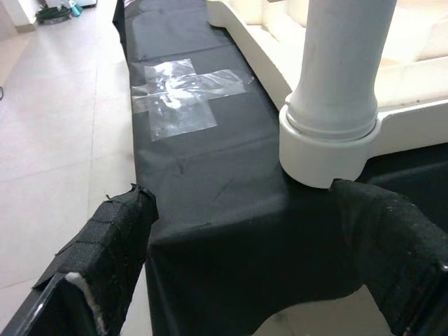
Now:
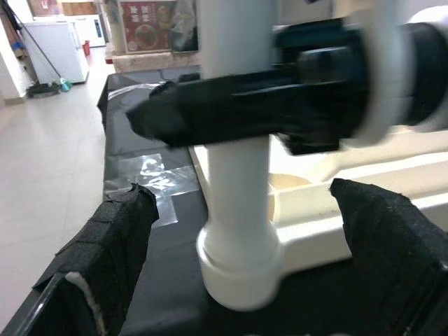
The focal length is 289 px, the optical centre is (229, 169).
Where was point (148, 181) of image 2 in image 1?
[178, 86]
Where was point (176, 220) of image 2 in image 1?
[216, 124]
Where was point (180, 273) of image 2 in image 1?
[227, 175]
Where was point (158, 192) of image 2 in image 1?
[191, 97]
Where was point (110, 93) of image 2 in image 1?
[126, 0]
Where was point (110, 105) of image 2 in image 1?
[127, 12]
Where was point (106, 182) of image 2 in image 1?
[134, 88]
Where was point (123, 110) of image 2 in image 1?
[143, 16]
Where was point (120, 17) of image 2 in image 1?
out of view
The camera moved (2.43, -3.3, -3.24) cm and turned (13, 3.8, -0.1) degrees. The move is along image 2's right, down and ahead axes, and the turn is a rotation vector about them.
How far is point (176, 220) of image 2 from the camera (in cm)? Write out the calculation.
In image 1: (216, 124)
Lens distortion: small
With the camera's turn undone = (216, 124) rotated by (-13, -3.8, 0.1) degrees = (197, 190)
Parallax in y = 190 - 220 = -30 px
Pixels from centre = 190 - 169 = 21 px
Depth = (focal length × move down - pixels from centre × move ahead) / parallax = (289 × (-3.3) - 21 × (-3.24)) / (-30) = (-953.7 - (-68.04)) / (-30) = -885.66 / (-30) = 29.5 cm
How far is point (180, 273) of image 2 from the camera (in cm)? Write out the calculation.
In image 1: (227, 175)
Lens distortion: small
With the camera's turn undone = (227, 175) rotated by (-13, -3.8, 0.1) degrees = (207, 242)
Parallax in y = 242 - 273 = -31 px
Pixels from centre = 242 - 169 = 73 px
Depth = (focal length × move down - pixels from centre × move ahead) / parallax = (289 × (-3.3) - 73 × (-3.24)) / (-31) = (-953.7 - (-236.52)) / (-31) = -717.18 / (-31) = 23.1 cm
